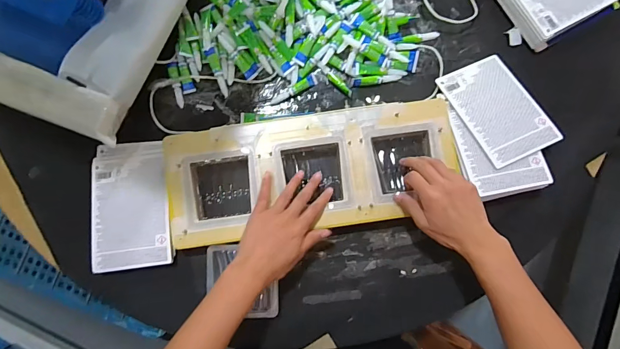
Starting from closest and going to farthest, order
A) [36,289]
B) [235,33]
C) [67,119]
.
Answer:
[67,119] → [235,33] → [36,289]

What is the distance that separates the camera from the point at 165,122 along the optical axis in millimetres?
553

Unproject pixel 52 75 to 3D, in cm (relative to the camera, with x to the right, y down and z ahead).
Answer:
(-34.7, -13.4, 47.1)

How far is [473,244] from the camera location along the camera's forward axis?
420 mm

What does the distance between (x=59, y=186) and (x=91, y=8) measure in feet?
0.898

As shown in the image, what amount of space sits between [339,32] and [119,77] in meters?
0.333

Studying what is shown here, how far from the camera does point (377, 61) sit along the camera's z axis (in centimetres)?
55.6

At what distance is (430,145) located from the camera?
1.709 ft

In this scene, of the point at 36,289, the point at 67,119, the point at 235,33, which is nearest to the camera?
the point at 67,119

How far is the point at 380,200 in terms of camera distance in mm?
508

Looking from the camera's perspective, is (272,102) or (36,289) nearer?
(272,102)

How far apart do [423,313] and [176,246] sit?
0.382 m

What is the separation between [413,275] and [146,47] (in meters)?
0.523

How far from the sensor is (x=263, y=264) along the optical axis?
43.9 cm

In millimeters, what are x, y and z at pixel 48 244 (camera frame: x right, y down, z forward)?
(-403, 108, 538)

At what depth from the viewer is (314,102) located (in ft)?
1.857

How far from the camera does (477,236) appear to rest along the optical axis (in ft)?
1.384

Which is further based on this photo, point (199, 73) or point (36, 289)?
point (36, 289)

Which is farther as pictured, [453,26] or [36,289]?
[36,289]

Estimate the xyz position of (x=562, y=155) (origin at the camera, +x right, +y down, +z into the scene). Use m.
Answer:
(0.409, -0.030, 0.566)

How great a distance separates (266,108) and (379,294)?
34.0 centimetres

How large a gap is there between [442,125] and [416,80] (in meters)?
0.095

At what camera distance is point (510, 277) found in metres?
0.403
